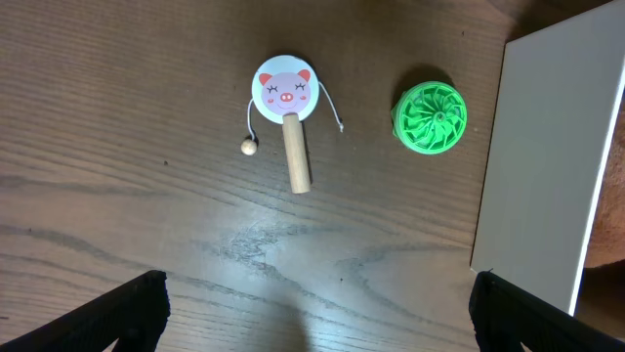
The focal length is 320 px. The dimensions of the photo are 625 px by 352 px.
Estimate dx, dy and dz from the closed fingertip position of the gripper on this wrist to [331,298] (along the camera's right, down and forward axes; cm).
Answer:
(1.5, 7.2, 17.8)

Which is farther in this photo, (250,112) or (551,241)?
(250,112)

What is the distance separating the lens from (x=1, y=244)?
0.26m

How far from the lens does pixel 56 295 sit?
0.865 feet

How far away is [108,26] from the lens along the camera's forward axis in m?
0.23

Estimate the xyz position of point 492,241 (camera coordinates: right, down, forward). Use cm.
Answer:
(13.9, 5.0, 24.6)

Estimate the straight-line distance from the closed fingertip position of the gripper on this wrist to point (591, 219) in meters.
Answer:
0.16

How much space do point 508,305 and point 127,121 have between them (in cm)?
26.5

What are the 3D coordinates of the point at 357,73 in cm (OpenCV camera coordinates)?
(3.3, -7.9, 24.4)

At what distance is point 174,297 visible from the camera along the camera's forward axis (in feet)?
0.88

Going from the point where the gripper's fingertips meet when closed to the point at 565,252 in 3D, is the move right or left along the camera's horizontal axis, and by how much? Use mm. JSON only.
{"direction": "right", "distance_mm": 142}

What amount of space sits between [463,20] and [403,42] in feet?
0.16

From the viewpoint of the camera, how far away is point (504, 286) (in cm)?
8.1

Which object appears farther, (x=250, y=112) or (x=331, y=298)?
(x=331, y=298)

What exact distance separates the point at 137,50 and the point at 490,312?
0.883ft

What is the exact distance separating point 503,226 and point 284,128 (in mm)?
178

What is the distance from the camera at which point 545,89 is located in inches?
7.92

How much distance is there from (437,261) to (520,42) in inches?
7.14

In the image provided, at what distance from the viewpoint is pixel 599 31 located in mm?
167

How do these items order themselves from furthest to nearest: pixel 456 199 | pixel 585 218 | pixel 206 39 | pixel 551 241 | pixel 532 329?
1. pixel 456 199
2. pixel 206 39
3. pixel 551 241
4. pixel 585 218
5. pixel 532 329

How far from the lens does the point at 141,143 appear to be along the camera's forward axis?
24.6 cm

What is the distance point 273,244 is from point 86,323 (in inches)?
7.95

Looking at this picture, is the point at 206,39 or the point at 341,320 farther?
the point at 341,320

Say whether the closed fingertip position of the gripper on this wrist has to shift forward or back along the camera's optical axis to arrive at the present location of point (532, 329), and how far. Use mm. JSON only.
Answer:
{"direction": "back", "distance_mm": 26}

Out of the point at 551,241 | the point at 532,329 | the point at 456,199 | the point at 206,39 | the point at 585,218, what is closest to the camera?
the point at 532,329

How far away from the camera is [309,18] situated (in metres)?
0.24

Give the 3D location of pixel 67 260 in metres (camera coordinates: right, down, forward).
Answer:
(-0.204, 0.070, 0.259)
